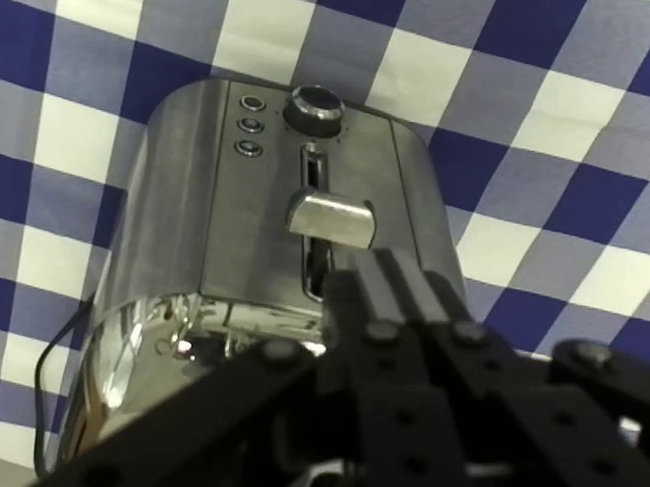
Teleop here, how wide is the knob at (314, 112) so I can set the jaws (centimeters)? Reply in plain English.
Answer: The knob at (314, 112) is roughly 2.6 cm across.
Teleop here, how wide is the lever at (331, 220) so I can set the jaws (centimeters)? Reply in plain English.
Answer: The lever at (331, 220) is roughly 1.7 cm across.
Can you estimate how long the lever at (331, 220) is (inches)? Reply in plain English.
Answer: Based on the photo, the length of the lever at (331, 220) is estimated at 1.2 in.
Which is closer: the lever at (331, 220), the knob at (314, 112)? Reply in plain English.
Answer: Comparing how far the lever at (331, 220) and the knob at (314, 112) are from the camera, the nearer is the lever.
